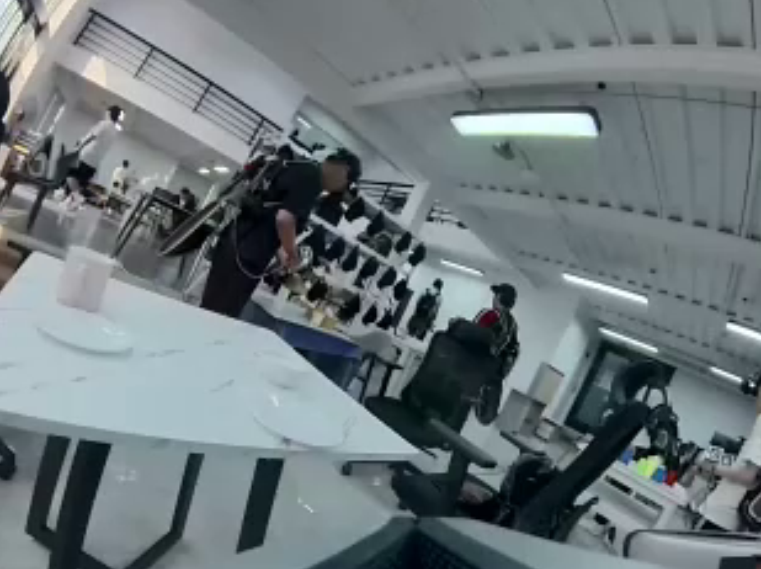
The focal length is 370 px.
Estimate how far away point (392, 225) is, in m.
3.781
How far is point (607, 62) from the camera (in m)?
1.680
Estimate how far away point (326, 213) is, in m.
3.287
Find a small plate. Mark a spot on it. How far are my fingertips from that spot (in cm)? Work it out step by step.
Where the fingertips would meet: at (431, 508), depth ≈ 11.0 cm
Small plate: at (284, 415), depth ≈ 58.0 cm
Ahead = object depth − fingertip depth = 58.0 − 11.0 = 47.0 cm
Right of the fingertips ≈ -20.5 cm
Down from the fingertips ≈ 7.4 cm
Total distance = √(ahead² + right² + down²) = √(47.0² + (-20.5)² + 7.4²) = 51.8 cm
